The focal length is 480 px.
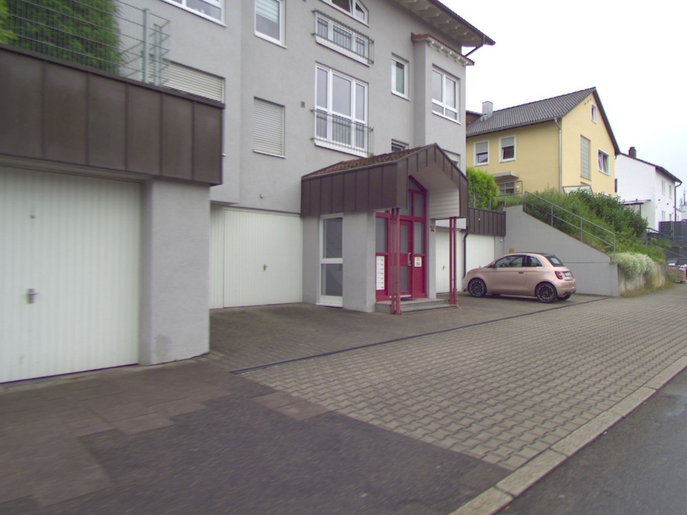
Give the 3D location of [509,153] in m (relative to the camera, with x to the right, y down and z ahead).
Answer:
(10.45, -6.32, 29.70)

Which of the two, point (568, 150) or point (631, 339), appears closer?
point (631, 339)

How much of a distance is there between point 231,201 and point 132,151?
4954 millimetres

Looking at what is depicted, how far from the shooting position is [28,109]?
17.2 feet

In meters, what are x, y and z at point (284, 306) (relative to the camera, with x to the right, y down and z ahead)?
(-1.41, 1.15, 11.79)

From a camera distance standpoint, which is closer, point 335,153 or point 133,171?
point 133,171

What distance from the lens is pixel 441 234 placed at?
17.7m

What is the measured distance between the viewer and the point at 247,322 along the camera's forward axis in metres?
9.30

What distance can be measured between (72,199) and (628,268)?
18.0 meters

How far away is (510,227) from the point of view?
20.8 metres

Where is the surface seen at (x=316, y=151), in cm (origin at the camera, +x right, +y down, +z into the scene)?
(-73, -282, 1334)

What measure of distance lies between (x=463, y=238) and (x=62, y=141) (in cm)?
1547

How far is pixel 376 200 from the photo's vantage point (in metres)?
11.1

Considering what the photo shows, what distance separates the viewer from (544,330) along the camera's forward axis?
9067mm

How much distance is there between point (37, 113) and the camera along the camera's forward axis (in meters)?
5.29

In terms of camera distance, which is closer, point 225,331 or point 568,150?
point 225,331

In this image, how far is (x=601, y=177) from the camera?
3052 centimetres

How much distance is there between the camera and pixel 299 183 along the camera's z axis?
42.3ft

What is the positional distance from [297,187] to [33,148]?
7915 mm

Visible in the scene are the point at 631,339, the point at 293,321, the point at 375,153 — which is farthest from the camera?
the point at 375,153

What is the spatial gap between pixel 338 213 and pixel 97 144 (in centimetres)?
709

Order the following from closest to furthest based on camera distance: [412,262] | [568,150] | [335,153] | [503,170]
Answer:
[412,262] < [335,153] < [568,150] < [503,170]

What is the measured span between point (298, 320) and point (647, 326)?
7.24 meters
